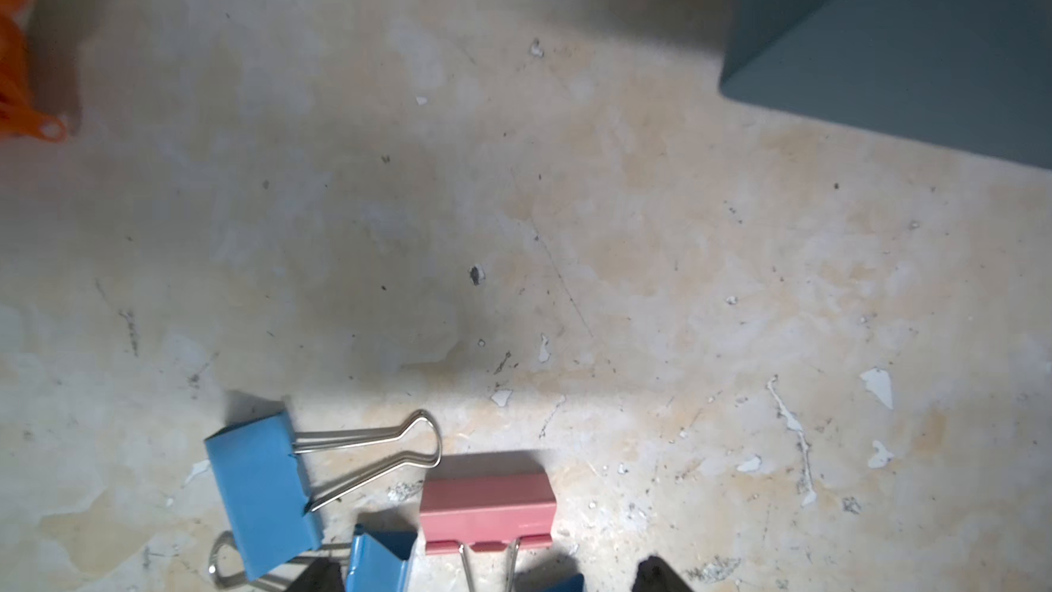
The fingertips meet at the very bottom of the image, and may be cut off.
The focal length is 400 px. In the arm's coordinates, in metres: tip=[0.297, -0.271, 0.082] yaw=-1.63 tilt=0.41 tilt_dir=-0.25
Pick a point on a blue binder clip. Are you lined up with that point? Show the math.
Blue binder clip: pixel (254, 450)
Spot straight below the gripper: (483, 472)
Gap right in the picture ≈ -0.083 m
Gap up in the picture ≈ 0.014 m
Picture right, in the arm's axes = (cos(yaw), sin(yaw)) = (cos(-1.63), sin(-1.63)) = (-0.059, -0.998)
Picture up, in the arm's axes = (-sin(yaw), cos(yaw)) = (0.998, -0.059)
Move = gap right * picture right + gap up * picture up = -0.083 * (-0.059, -0.998) + 0.014 * (0.998, -0.059) = (0.019, 0.082) m
New position = tip + move = (0.297, -0.271) + (0.019, 0.082) = (0.316, -0.189) m
Distance to move = sqrt(0.019^2 + 0.082^2) = 0.084 m
Lined up (within 0.02 m)? 0.084 >= 0.02, so no
